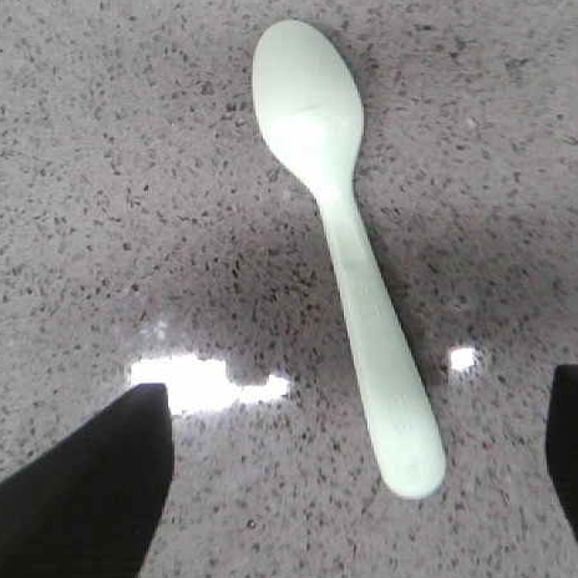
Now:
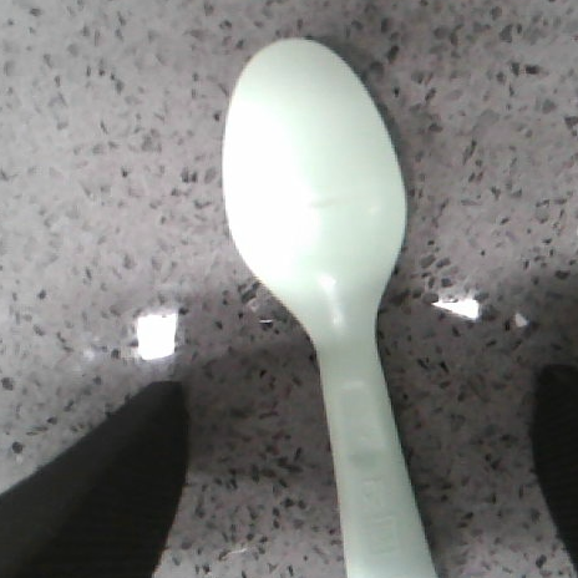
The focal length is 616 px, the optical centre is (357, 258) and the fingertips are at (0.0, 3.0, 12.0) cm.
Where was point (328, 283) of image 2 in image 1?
[320, 159]
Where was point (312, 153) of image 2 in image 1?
[304, 81]
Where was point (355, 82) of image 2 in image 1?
[325, 42]
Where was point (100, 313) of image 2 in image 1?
[183, 197]
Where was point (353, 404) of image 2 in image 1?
[343, 233]
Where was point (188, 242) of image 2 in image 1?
[234, 148]
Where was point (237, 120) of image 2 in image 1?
[257, 66]
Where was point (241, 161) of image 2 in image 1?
[263, 87]
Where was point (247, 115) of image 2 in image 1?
[264, 61]
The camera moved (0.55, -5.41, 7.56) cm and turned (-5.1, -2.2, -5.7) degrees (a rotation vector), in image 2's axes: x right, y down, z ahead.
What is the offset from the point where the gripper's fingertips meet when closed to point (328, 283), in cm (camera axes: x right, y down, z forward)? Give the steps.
Same point in image 1: (320, 159)
Lens distortion: small
Corrected for the turn = (320, 159) rotated by (5.1, 2.2, 5.7) degrees = (356, 100)
Disparity in y = 100 - 283 = -183 px
Pixels from centre = 100 - 258 = -158 px
Depth = (focal length × move down - pixels from centre × move ahead) / disparity = (616 × (-5.41) - (-158) × 7.56) / (-183) = (-3332.56 - (-1194.48)) / (-183) = -2138.08 / (-183) = 11.7 cm
Right of the camera = (x - centre x) × depth / focal length = (328 - 357) × 11.7 / 616 = -0.6 cm
Down from the camera = (y - centre y) × depth / focal length = (283 - 258) × 11.7 / 616 = 0.5 cm
Offset = (right, down, depth) - fingertips = (-0.6, 0.5, 11.7) - (0.0, 3.0, 12.0) = (-0.6, -2.5, -0.3) cm
Would closing now pinch that exact spot? no
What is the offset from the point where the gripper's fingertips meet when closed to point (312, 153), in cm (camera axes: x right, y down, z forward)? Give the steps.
Same point in image 1: (304, 81)
Lens distortion: small
Corrected for the turn = (304, 81) rotated by (5.1, 2.2, 5.7) degrees = (348, 17)
Disparity in y = 17 - 153 = -136 px
Pixels from centre = 17 - 258 = -241 px
Depth = (focal length × move down - pixels from centre × move ahead) / disparity = (616 × (-5.41) - (-241) × 7.56) / (-136) = (-3332.56 - (-1821.96)) / (-136) = -1510.6 / (-136) = 11.1 cm
Right of the camera = (x - centre x) × depth / focal length = (312 - 357) × 11.1 / 616 = -0.8 cm
Down from the camera = (y - centre y) × depth / focal length = (153 - 258) × 11.1 / 616 = -1.9 cm
Offset = (right, down, depth) - fingertips = (-0.8, -1.9, 11.1) - (0.0, 3.0, 12.0) = (-0.8, -4.9, -0.9) cm
Would closing now pinch that exact spot? no
